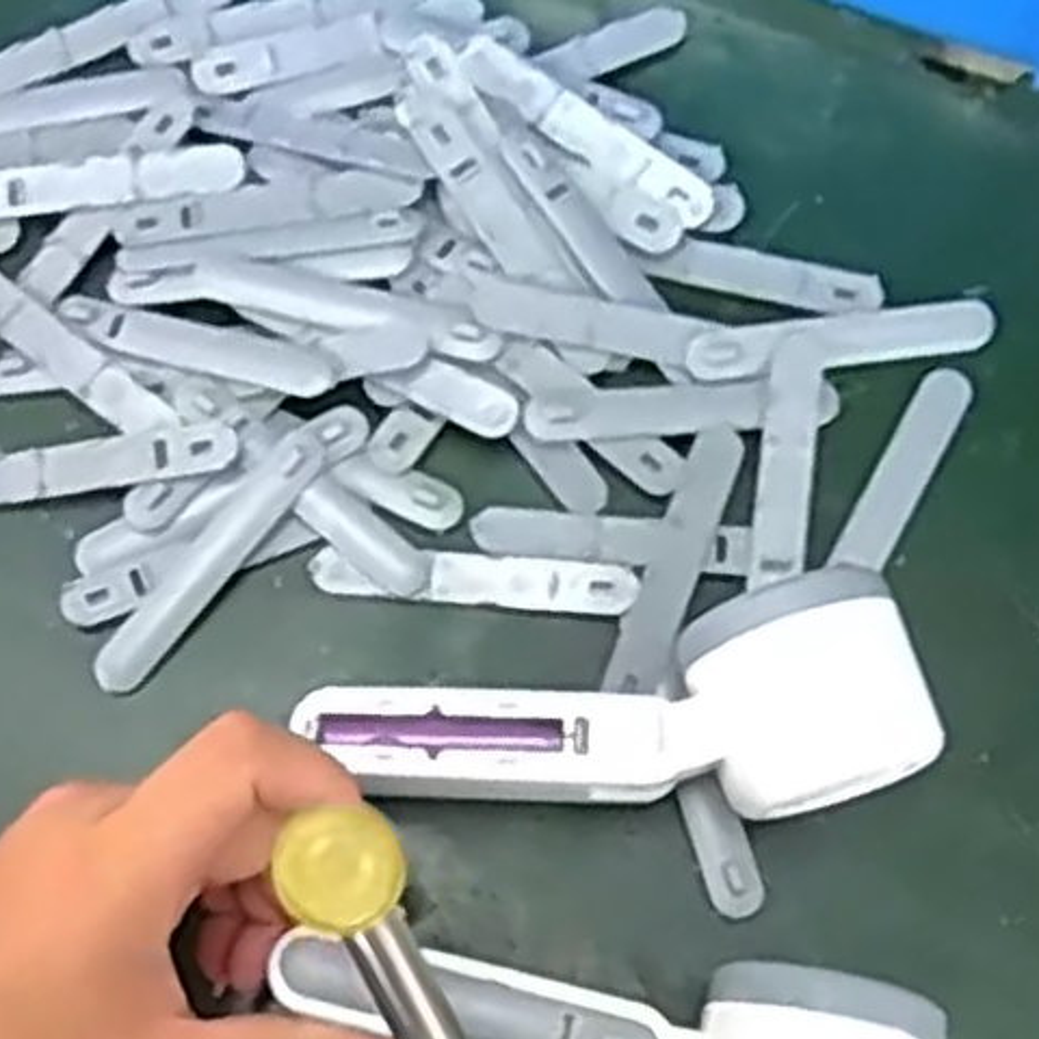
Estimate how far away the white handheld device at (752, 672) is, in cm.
40.4
